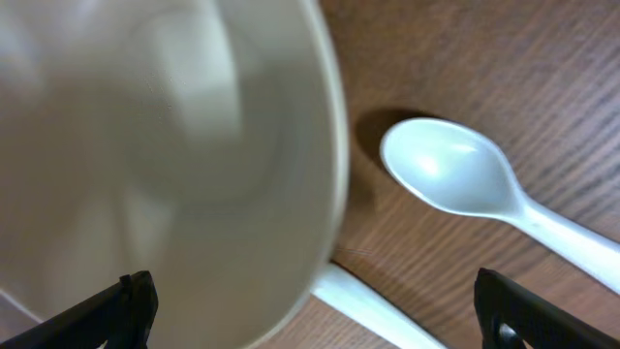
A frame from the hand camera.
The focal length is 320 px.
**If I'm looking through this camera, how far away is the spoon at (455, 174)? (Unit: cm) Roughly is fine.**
12 centimetres, roughly.

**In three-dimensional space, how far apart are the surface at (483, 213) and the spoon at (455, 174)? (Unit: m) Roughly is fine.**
Best guess: 0.02 metres.

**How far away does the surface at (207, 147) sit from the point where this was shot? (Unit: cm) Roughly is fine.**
Roughly 16 centimetres from the viewpoint.

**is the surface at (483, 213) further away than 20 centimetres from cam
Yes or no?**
no

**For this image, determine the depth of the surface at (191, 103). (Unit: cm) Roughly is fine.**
15 centimetres, roughly.

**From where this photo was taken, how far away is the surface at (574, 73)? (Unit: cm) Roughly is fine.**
The depth is 11 centimetres.

